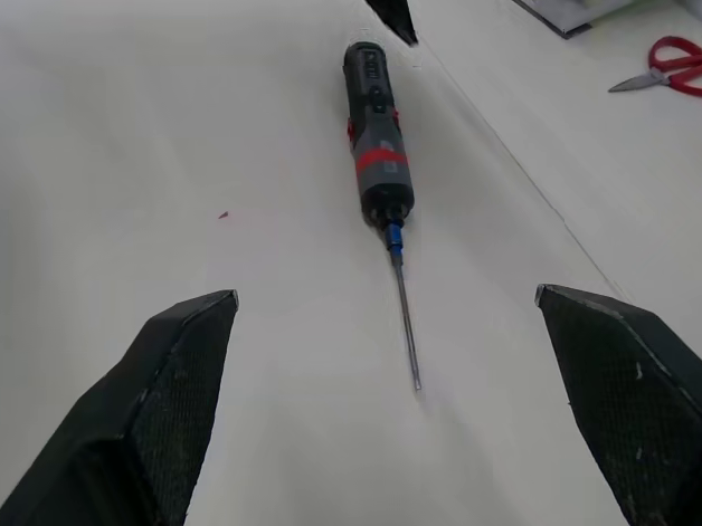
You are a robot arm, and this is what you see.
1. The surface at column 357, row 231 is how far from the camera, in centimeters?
Approx. 27.9 cm.
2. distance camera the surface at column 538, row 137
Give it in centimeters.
Approx. 36.6 cm.
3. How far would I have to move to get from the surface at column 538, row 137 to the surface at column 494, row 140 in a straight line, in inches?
Approx. 1.7 in.
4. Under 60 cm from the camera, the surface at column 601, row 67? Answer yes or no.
Yes.
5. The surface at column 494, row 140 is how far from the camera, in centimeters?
Approx. 35.2 cm.
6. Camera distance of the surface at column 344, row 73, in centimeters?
Approx. 33.7 cm.
